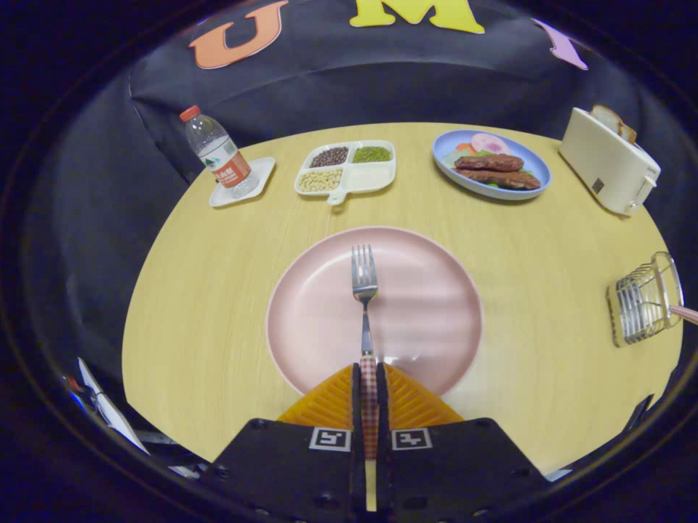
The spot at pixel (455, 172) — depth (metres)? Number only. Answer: 0.285
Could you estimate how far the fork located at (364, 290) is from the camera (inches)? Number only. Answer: 7.9
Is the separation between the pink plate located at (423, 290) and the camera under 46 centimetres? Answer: yes
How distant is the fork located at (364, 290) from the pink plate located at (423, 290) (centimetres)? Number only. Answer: 7.2
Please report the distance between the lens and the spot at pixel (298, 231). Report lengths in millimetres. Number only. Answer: 327
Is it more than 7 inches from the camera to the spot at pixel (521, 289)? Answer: yes
